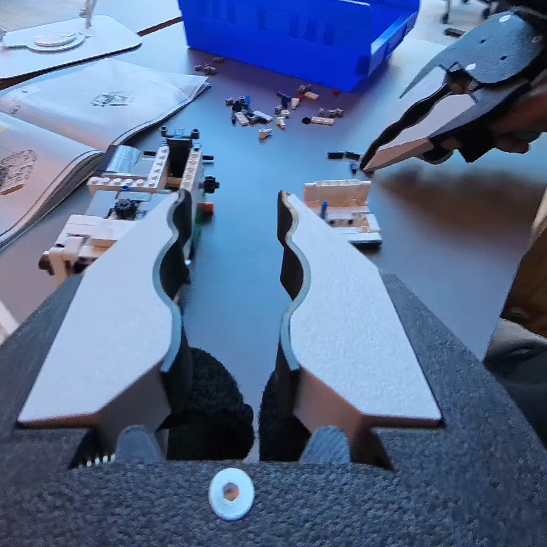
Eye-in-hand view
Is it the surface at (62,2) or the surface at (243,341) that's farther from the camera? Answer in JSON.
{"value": "surface at (62,2)"}
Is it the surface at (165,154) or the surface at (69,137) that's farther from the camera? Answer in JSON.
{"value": "surface at (69,137)"}
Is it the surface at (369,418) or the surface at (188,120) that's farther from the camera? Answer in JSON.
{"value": "surface at (188,120)"}
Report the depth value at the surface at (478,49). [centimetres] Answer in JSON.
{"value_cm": 29.8}
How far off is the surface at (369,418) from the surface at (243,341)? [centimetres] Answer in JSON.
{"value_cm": 18.4}
